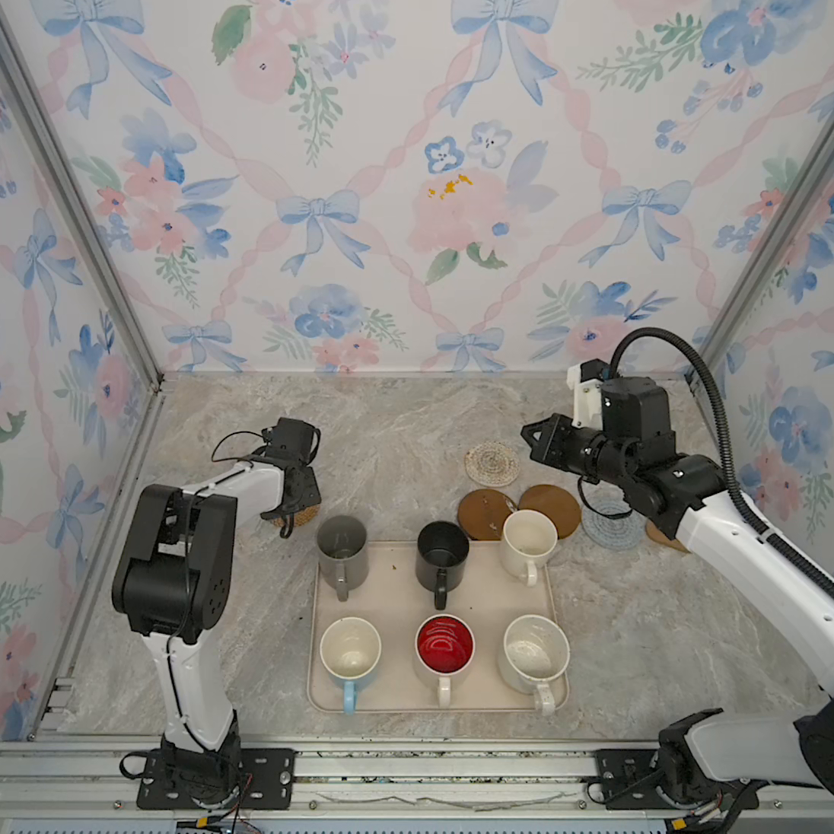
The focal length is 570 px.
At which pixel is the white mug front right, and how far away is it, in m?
(535, 649), 0.853 m
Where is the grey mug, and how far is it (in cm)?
(342, 539), 88.3 cm
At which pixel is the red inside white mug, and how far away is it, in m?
(445, 643), 0.854 m
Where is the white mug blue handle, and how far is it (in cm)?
(350, 649), 84.4 cm
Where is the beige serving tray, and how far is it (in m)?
(489, 597), 0.918 m
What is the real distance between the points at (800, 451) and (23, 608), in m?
1.26
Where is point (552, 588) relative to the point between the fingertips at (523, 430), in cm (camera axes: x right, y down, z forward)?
7.2, 25.5, 11.0
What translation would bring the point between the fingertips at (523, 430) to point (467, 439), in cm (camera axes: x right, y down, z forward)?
-3.7, 1.5, 32.3
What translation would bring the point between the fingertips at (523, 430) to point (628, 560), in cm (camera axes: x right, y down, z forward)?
21.2, 21.8, 15.1
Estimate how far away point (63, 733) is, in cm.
80.4
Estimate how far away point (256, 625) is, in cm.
88.9
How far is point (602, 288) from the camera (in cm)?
110.6
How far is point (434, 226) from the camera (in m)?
1.00
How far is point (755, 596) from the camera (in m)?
0.50
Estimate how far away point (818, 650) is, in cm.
44.9
